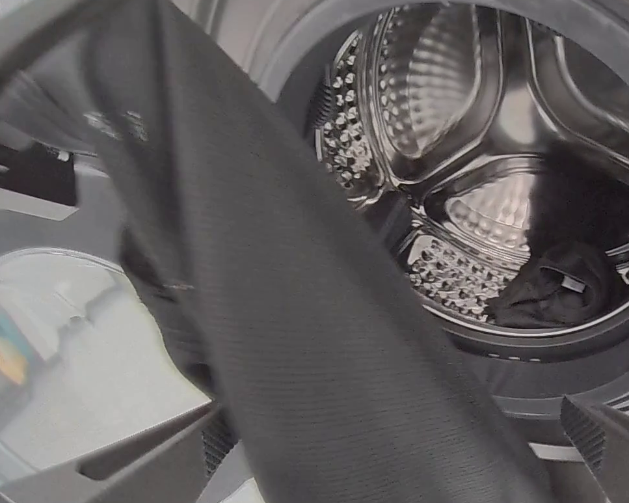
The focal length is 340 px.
the dark clothes at (551,283) z distance from camera (inches) = 10.8
the spot at (471,177) z-depth (inches) = 17.7
camera depth of the spot at (488,94) (inches) = 13.7
closer one (the spot at (605,345), the spot at (619,194)) = spot at (605,345)
